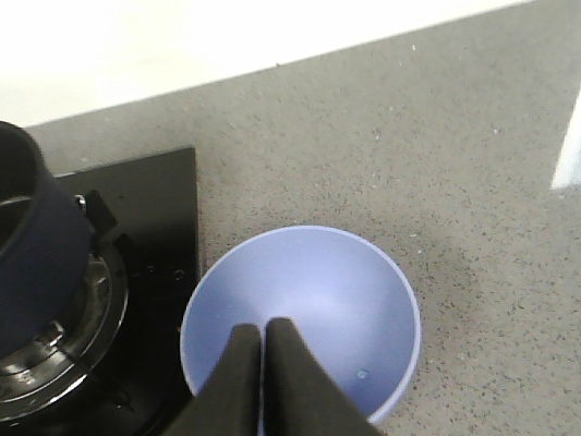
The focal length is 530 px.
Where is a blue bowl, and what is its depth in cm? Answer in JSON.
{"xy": [324, 278], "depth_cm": 39.0}
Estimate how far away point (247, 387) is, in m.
0.09
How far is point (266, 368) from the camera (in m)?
0.10
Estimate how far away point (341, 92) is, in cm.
56.3
